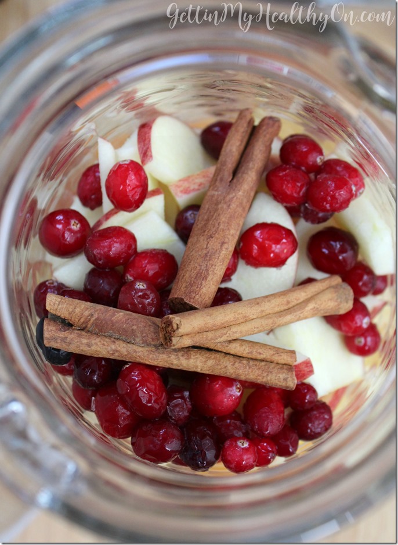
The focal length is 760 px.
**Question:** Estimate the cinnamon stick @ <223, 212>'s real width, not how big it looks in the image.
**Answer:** 1.5 cm.

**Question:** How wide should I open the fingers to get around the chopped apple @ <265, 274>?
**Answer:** 2.1 cm.

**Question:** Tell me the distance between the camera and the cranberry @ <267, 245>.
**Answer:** 26.2 cm.

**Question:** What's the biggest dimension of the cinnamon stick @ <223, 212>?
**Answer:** 7.2 cm.

